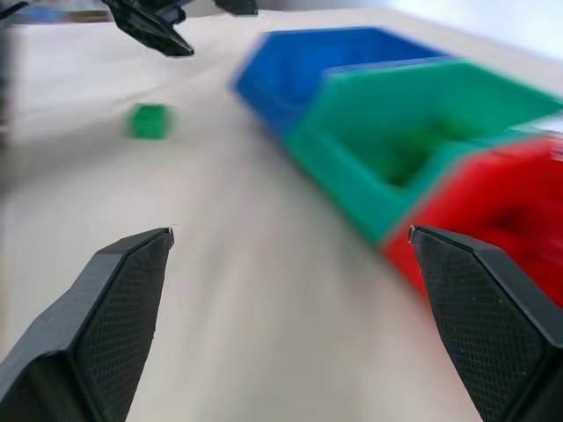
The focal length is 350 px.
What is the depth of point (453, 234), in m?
0.09
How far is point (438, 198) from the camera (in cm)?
17.9
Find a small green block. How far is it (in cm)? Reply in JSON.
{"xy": [149, 123], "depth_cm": 30.4}
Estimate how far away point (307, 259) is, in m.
0.22
